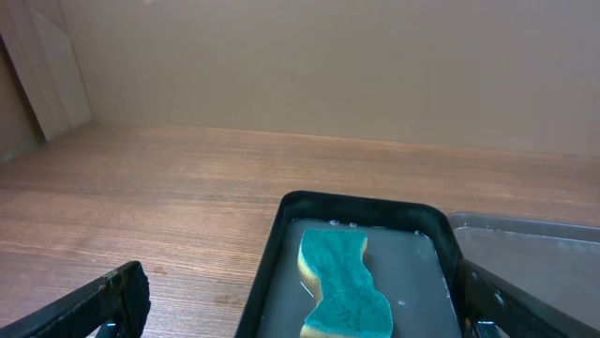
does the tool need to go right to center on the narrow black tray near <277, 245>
no
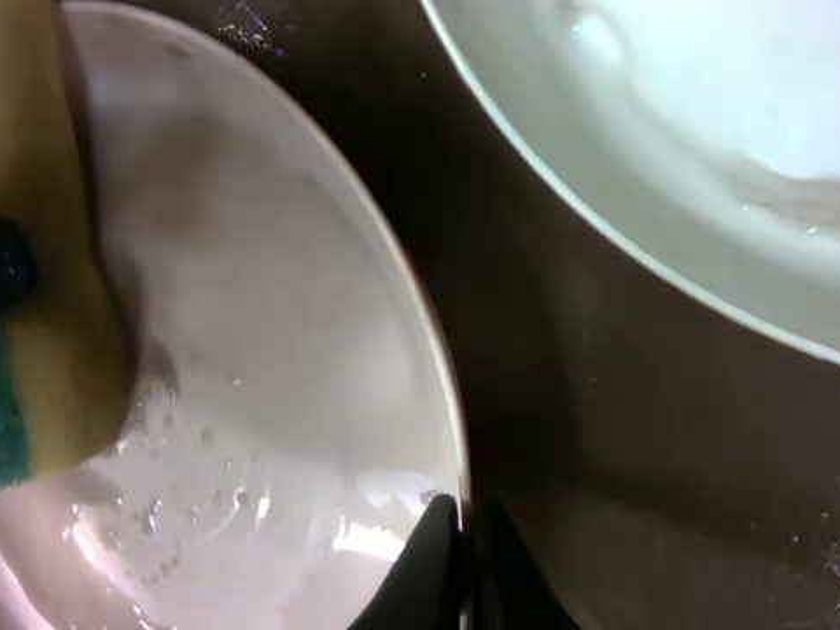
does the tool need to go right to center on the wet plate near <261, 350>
no
